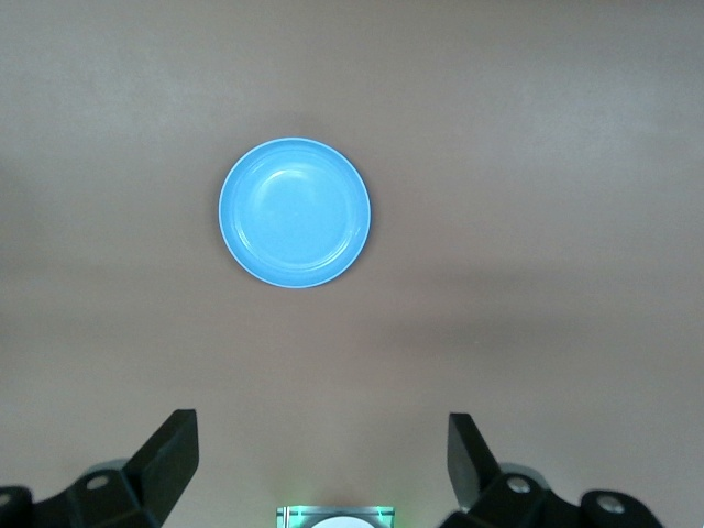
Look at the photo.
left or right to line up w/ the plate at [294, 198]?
left
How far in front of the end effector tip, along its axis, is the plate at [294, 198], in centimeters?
42.5
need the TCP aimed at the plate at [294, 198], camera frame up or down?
up
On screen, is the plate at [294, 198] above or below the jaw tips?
above
